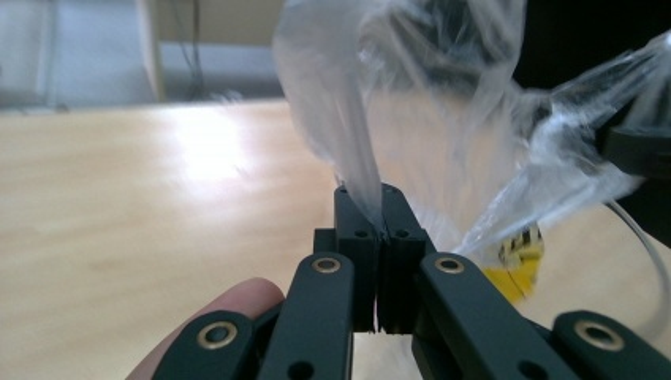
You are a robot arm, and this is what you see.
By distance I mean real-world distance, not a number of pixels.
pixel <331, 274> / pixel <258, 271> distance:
24.0 cm.
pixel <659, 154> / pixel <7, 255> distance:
43.2 cm.
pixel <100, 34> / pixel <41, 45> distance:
33.2 cm.
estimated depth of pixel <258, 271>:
29.5 cm.
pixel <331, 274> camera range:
7.0 cm.
